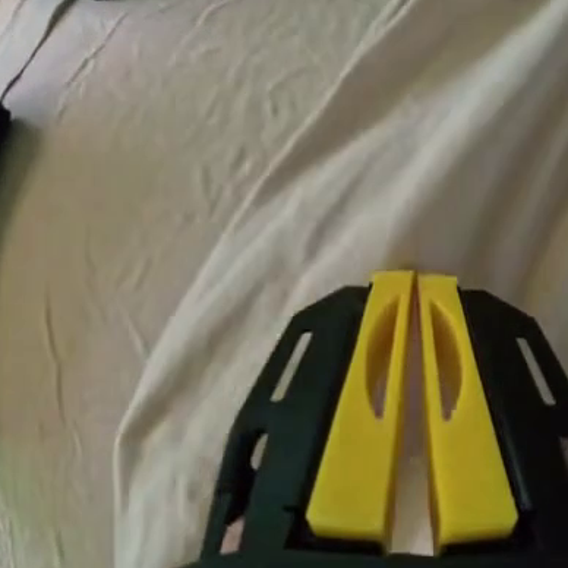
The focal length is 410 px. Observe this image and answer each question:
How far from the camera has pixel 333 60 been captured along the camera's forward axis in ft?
0.667

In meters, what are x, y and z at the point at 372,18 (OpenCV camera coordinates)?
(0.040, -0.149, 0.200)

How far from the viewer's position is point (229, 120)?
0.221 meters

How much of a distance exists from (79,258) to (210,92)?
12.6cm

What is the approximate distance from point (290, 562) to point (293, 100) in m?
0.205

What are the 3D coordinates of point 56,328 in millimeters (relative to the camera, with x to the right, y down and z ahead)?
(-146, 27, 249)

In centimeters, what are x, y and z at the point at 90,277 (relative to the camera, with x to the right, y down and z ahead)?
(-11.7, -0.4, 24.1)

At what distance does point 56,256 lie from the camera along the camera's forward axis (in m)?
0.265

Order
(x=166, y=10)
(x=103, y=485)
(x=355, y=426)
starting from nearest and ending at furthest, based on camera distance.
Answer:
1. (x=355, y=426)
2. (x=103, y=485)
3. (x=166, y=10)

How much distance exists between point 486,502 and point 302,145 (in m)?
0.168

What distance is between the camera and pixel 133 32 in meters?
0.293

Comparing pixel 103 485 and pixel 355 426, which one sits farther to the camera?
pixel 103 485

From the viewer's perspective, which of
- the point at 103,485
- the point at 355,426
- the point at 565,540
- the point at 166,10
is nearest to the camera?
the point at 565,540

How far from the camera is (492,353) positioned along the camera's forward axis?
0.084 meters

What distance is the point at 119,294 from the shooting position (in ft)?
0.737

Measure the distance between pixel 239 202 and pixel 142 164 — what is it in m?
0.083

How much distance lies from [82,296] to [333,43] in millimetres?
202

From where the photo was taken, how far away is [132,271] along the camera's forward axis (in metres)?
0.224

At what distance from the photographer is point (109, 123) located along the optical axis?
0.271 m

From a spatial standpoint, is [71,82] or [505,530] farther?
[71,82]

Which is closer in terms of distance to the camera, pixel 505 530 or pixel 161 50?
pixel 505 530

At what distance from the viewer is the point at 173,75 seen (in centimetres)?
25.2

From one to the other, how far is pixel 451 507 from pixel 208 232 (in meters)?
0.171
